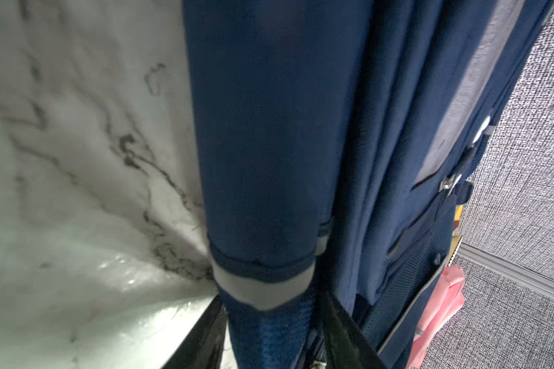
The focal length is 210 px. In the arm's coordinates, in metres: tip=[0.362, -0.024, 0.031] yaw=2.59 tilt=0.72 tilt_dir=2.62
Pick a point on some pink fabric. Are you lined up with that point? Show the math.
Pink fabric: at (446, 301)
Spot straight below the gripper: (247, 278)
Offset right in the picture ≈ 0.332 m
Offset up in the picture ≈ -0.227 m
Picture right, in the arm's axes = (cos(yaw), sin(yaw)) = (cos(2.59), sin(2.59)) = (-0.852, 0.524)
Picture up, in the arm's axes = (-sin(yaw), cos(yaw)) = (-0.524, -0.852)
Move = offset right × picture right + offset up × picture up = 0.332 × (-0.852, 0.524) + (-0.227) × (-0.524, -0.852) = (-0.164, 0.367) m
Target = tip + move = (0.362, -0.024) + (-0.164, 0.367) = (0.198, 0.343) m
Distance to move = √((-0.164)² + 0.367²) = 0.402 m
Lined up (within 0.02 m)? 0.402 ≥ 0.02, so no
